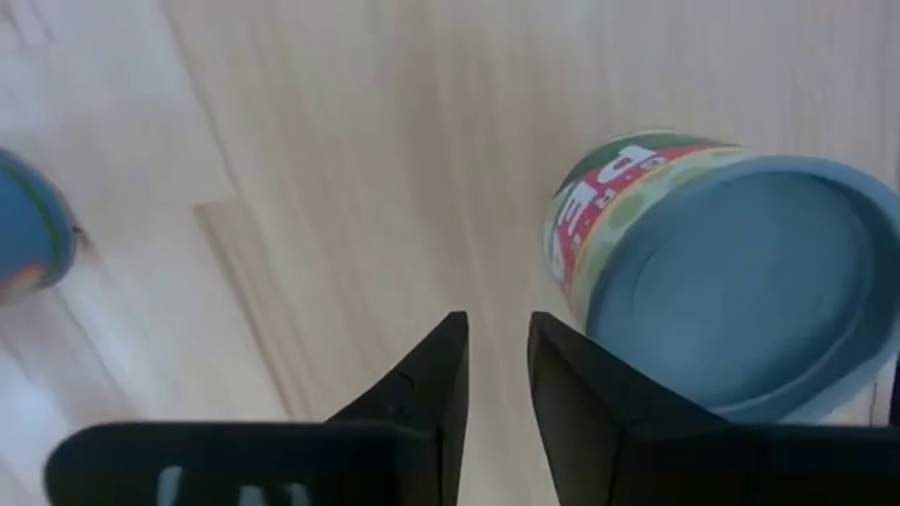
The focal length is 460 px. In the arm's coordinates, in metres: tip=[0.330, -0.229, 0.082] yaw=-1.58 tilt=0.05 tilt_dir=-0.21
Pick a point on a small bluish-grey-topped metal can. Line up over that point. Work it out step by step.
Small bluish-grey-topped metal can: at (38, 238)
Going straight down, the gripper lands at: (477, 240)
Gap right in the image ≈ -0.167 m
Gap up in the image ≈ 0.003 m
Image right, in the arm's axes = (cos(yaw), sin(yaw)) = (cos(-1.58), sin(-1.58)) = (-0.009, -1.000)
Image up, in the arm's axes = (-sin(yaw), cos(yaw)) = (1.000, -0.009)
Move = gap right × image right + gap up × image up = -0.167 × (-0.009, -1.000) + 0.003 × (1.000, -0.009) = (0.005, 0.167) m
Target = tip + move = (0.330, -0.229) + (0.005, 0.167) = (0.335, -0.062) m
Length of the move = √(0.005² + 0.167²) = 0.167 m
Lined up already (within 0.02 m)? 0.167 ≥ 0.02, so no
